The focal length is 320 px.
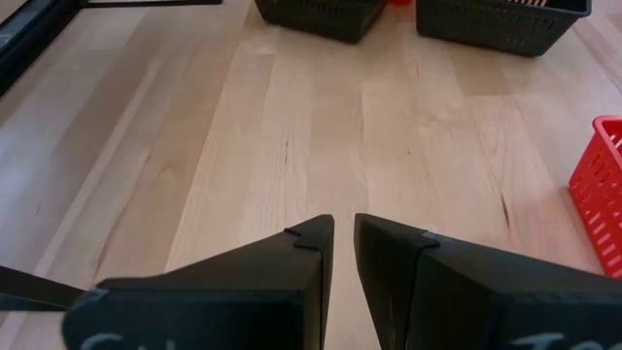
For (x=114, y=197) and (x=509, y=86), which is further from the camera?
(x=509, y=86)

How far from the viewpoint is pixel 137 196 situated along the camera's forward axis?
0.24 m

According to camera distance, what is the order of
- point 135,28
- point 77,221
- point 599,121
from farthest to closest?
point 135,28, point 77,221, point 599,121

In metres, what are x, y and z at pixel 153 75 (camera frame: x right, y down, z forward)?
(-0.171, -0.110, 0.332)

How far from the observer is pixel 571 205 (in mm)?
220

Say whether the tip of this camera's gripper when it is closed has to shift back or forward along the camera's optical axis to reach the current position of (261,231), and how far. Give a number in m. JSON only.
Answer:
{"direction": "forward", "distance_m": 0.108}

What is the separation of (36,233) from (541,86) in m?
0.44

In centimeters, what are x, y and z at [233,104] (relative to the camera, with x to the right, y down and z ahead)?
(-7.6, -7.0, 29.8)

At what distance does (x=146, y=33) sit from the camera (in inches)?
15.10

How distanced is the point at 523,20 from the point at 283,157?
26.0 cm

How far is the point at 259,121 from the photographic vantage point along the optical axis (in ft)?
0.93

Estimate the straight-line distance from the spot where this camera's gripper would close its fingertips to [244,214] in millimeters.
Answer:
132

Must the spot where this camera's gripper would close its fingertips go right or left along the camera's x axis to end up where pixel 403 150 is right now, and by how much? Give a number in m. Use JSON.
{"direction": "right", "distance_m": 0.063}

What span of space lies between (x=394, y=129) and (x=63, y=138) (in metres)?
0.29

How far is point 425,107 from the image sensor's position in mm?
286

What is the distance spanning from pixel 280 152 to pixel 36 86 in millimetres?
285

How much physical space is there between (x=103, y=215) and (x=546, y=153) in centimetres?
34.5

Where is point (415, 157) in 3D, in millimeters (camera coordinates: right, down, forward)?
(81, -17, 251)

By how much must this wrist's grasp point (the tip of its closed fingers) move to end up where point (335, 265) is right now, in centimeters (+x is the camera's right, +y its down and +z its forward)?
(0.4, 3.7, 9.1)

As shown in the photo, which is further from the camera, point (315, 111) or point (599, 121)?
point (315, 111)

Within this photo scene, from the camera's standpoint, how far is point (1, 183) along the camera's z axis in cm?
25.3

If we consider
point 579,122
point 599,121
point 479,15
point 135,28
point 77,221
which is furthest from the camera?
point 135,28

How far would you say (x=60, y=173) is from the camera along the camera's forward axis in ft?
0.84

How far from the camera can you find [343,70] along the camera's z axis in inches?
12.69

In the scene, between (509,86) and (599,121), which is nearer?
(599,121)

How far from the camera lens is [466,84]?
0.30m

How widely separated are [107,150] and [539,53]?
417mm
